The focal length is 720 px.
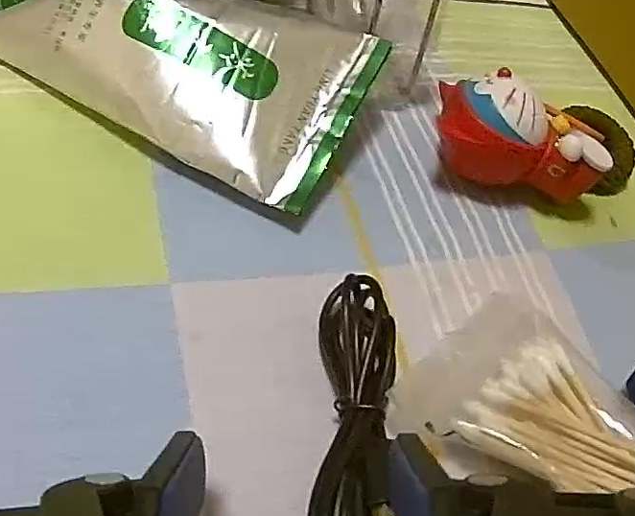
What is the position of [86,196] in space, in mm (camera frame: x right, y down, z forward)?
(-82, -22, 245)

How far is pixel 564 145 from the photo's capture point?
26.0cm

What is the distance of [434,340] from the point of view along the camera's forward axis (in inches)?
9.40

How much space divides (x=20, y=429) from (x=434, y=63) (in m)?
0.250

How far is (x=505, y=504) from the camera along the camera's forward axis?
0.312ft

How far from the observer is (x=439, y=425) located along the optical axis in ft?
0.681

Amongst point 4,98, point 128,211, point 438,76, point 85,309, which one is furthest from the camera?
point 438,76

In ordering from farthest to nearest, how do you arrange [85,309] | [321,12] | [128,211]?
[321,12] > [128,211] > [85,309]

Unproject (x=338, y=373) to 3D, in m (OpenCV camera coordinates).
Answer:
(0.006, 0.034, 0.213)

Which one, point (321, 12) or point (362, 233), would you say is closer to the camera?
point (362, 233)

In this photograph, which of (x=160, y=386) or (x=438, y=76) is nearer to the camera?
(x=160, y=386)

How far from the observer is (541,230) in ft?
0.927

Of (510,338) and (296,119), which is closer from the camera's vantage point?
(510,338)

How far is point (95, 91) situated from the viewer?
25.8cm

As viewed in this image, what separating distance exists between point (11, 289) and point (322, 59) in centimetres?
13.9

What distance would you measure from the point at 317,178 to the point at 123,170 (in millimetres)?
71

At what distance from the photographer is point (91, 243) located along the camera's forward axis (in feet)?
0.766

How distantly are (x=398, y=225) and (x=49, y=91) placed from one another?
0.150 m

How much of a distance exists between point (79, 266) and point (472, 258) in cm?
14.2

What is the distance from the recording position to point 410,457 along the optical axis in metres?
0.131

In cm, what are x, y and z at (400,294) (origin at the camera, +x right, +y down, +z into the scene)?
(2.9, 1.3, 24.7)

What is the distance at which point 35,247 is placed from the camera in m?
0.227

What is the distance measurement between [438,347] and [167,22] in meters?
0.153
